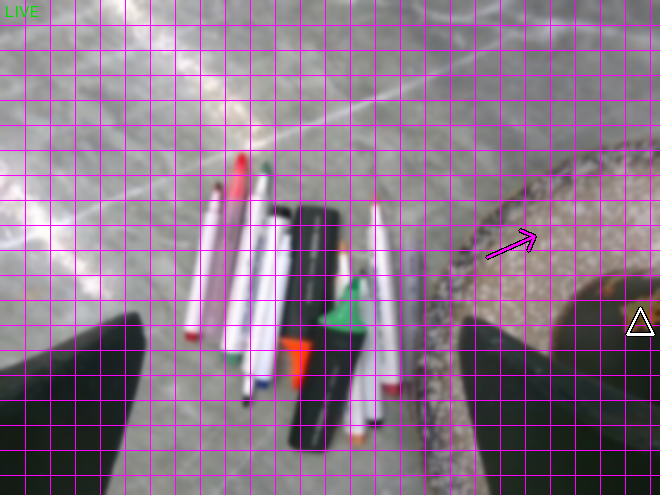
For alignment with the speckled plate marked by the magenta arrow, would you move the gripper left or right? right
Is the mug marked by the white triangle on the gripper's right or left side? right
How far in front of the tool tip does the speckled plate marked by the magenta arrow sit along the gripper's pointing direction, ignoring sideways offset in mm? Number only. 130
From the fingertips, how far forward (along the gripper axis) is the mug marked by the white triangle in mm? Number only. 54
